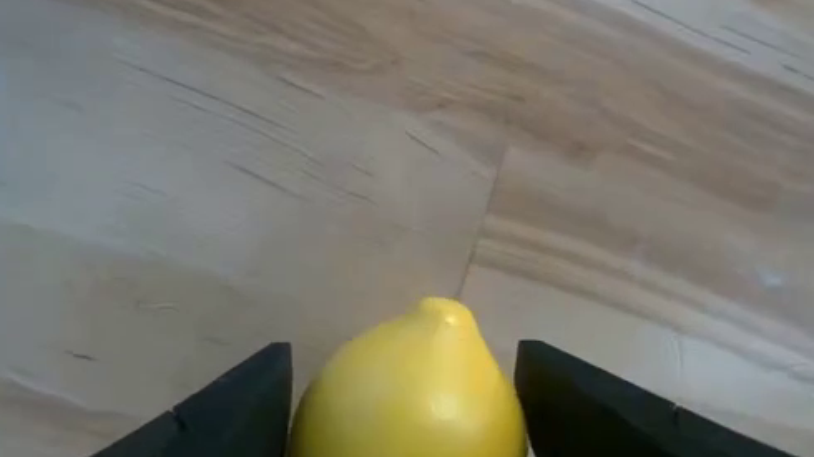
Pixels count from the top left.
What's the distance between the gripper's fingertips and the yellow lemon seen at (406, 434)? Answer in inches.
1.0 in.
